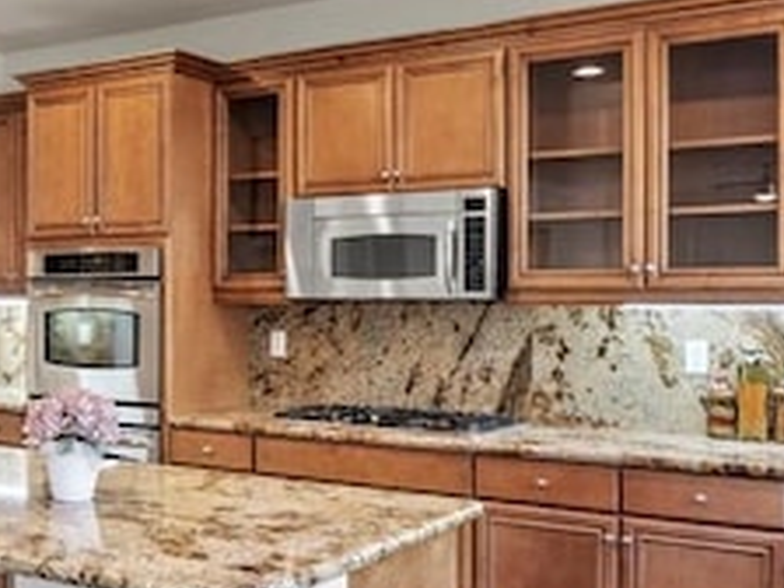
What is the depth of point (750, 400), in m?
3.96
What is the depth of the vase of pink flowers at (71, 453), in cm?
264.6
